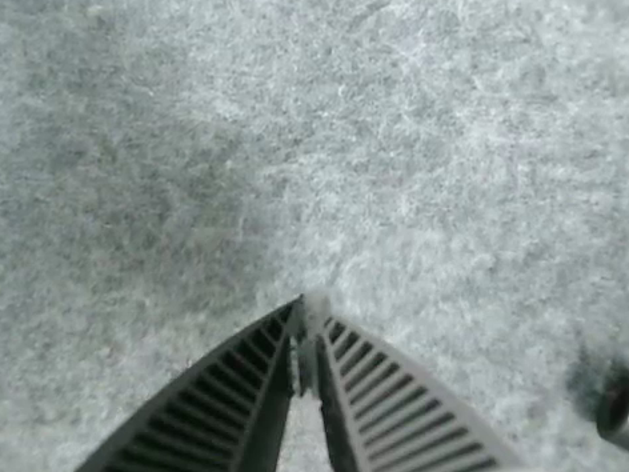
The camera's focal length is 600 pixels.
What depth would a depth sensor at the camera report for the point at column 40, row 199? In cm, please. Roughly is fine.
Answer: 18
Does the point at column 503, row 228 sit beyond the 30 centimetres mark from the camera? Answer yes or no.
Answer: No
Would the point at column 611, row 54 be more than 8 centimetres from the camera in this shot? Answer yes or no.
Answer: Yes
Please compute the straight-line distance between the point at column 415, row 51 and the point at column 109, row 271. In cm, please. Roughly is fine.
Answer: 11
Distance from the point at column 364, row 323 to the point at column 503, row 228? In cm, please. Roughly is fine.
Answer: 5
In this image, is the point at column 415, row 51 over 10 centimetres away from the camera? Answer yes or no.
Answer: Yes
